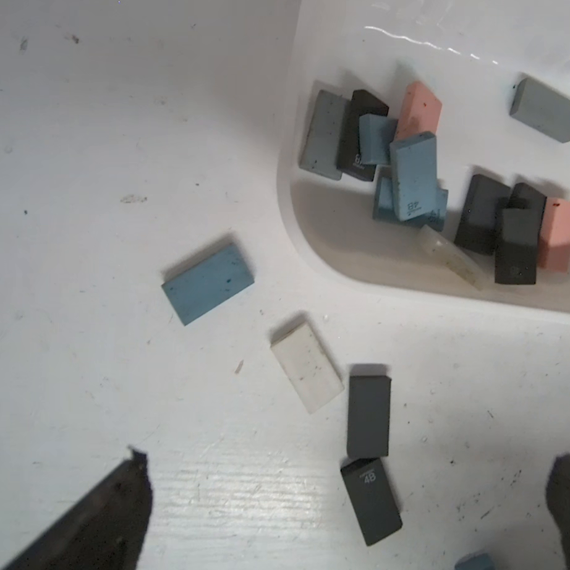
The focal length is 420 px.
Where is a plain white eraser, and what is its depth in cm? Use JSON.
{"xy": [298, 350], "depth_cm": 24.0}
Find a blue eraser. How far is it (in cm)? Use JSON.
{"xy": [208, 283], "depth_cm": 23.0}
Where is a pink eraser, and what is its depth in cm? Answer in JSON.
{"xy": [558, 229], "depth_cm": 26.9}
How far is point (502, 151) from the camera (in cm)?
27.8
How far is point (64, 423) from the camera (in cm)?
22.3
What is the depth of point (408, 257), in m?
0.26
